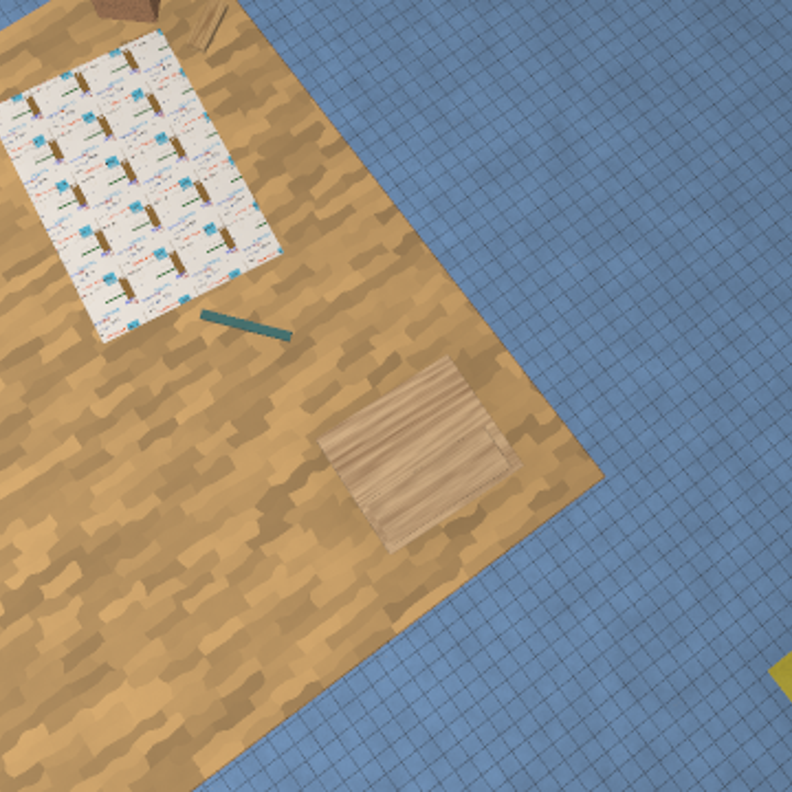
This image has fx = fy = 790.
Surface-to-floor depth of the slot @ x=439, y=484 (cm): 0.8cm
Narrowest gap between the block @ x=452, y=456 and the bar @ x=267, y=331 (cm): 10.2cm
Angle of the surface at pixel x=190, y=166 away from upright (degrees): 90 deg
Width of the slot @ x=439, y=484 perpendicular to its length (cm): 4.9cm
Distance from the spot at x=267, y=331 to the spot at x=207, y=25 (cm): 35.4cm
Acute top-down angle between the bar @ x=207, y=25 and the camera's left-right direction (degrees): 68 deg
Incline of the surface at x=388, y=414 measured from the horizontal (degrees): 0 deg
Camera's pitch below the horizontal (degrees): 79 deg
